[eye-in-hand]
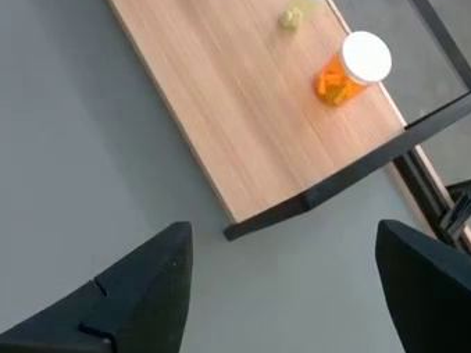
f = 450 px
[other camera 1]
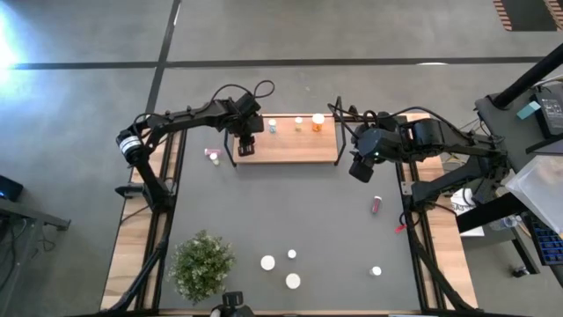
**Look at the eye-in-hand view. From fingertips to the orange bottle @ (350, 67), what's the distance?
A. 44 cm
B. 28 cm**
B. 28 cm

